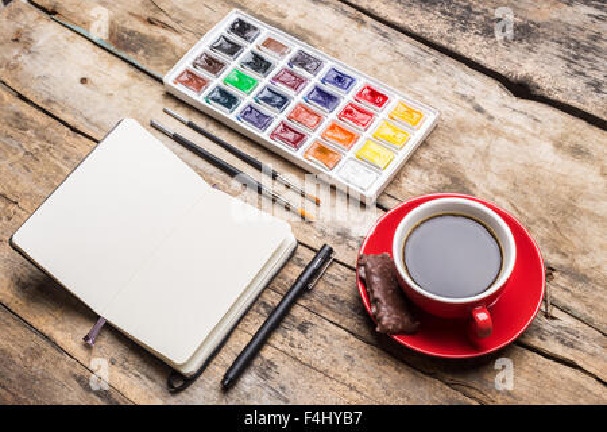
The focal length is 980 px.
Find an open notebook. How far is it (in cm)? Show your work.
Position in the image: (154, 246)
Opposite edges: (54, 192), (254, 297)
Size in pixels = √((254 - 54)² + (297 - 192)²) = 226 px
Actual size ≈ 17.5 cm
Distance = focal length · actual size / size in pixels = 980 · 17.5 / 226 = 75.9 cm
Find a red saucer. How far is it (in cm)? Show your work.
Position in the image: (501, 311)
Opposite edges: (360, 247), (534, 316)
Size in pixels = √((534 - 360)² + (316 - 247)²) = 187 px
Actual size ≈ 13.9 cm
Distance = focal length · actual size / size in pixels = 980 · 13.9 / 187 = 72.8 cm
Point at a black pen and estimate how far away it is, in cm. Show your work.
Position in the image: (279, 312)
Opposite edges: (223, 386), (331, 247)
Size in pixels = √((331 - 223)² + (386 - 247)²) = 176 px
Actual size ≈ 13.7 cm
Distance = focal length · actual size / size in pixels = 980 · 13.7 / 176 = 76.3 cm
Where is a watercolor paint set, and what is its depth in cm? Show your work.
Position in the image: (301, 103)
Opposite edges: (190, 51), (412, 151)
Size in pixels = √((412 - 190)² + (151 - 51)²) = 243 px
Actual size ≈ 20.5 cm
Distance = focal length · actual size / size in pixels = 980 · 20.5 / 243 = 82.7 cm
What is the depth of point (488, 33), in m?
0.86
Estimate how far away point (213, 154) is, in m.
0.82
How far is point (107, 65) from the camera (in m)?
0.87
